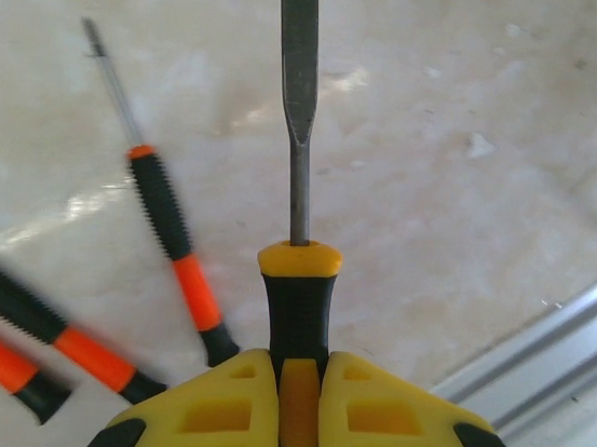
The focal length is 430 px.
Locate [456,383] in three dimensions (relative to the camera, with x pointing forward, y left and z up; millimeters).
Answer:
(220, -82, -83)

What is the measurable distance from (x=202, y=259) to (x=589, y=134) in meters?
0.205

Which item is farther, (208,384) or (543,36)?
(543,36)

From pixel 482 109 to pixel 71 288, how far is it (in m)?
0.200

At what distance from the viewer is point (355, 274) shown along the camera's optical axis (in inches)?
7.83

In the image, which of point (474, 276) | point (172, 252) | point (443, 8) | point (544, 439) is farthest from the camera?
point (544, 439)

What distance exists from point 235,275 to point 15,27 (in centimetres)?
12.6

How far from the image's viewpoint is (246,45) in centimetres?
17.4

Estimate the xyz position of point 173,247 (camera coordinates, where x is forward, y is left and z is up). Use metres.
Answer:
(0.168, 0.050, -0.010)

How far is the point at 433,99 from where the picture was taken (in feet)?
0.643

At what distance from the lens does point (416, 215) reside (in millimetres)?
202

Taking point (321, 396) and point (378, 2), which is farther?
point (378, 2)

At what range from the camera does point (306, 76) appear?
0.073m

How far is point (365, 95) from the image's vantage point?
188 millimetres

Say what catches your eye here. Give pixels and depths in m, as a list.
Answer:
- aluminium rail (562, 326): 0.231 m
- yellow-capped flat-blade screwdriver (298, 282): 0.079 m

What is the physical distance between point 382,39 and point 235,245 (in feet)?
0.365

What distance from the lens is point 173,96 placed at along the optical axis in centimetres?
17.0

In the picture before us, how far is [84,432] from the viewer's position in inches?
7.08
